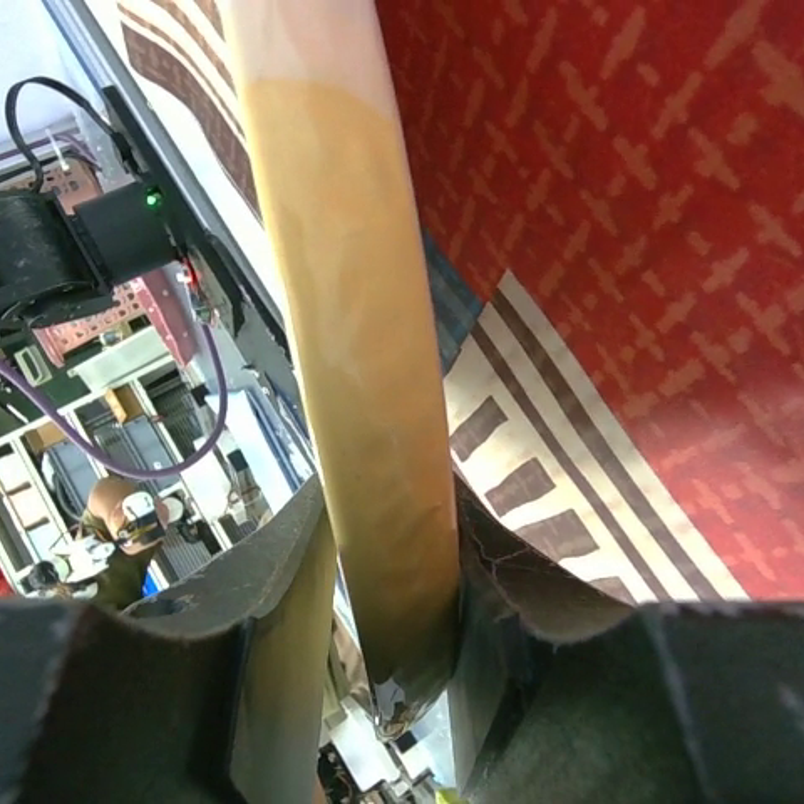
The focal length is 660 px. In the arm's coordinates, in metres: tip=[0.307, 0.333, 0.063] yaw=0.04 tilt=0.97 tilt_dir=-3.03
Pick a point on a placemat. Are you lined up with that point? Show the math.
Placemat: pixel (694, 252)
Where the gripper would land if it went straight down: (553, 375)
Error right in the image ≈ 0.020 m
Error up in the image ≈ 0.057 m
Image right, in the arm's axes = (cos(yaw), sin(yaw)) = (cos(0.04), sin(0.04)) = (0.999, 0.040)
Image up, in the arm's axes = (-sin(yaw), cos(yaw)) = (-0.040, 0.999)
Move = error right × image right + error up × image up = 0.020 × (0.999, 0.040) + 0.057 × (-0.040, 0.999) = (0.018, 0.058) m
New position = tip + move = (0.307, 0.333) + (0.018, 0.058) = (0.325, 0.391) m
Length of the move = √(0.018² + 0.058²) = 0.061 m
Lined up (within 0.02 m)? 0.061 ≥ 0.02, so no
